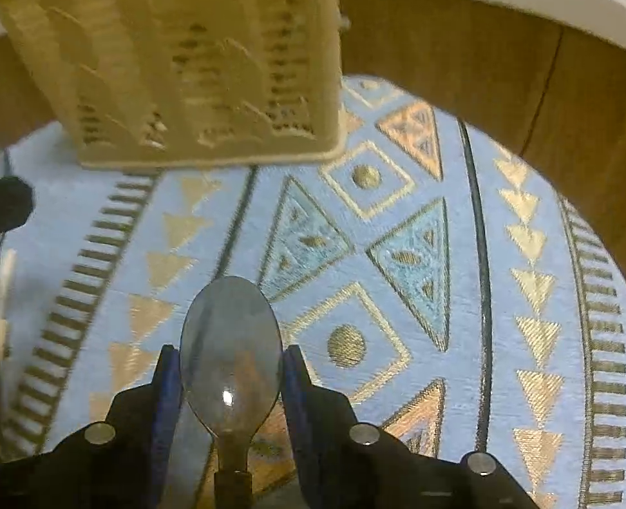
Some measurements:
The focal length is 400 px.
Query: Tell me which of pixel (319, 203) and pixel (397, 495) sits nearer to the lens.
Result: pixel (397, 495)
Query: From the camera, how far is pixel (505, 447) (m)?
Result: about 0.142 metres
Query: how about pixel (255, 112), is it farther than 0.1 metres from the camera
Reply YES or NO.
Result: YES
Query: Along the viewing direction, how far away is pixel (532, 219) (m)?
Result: about 0.207 metres
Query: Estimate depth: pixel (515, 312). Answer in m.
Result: about 0.176 metres
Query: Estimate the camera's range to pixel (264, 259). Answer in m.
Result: about 0.197 metres
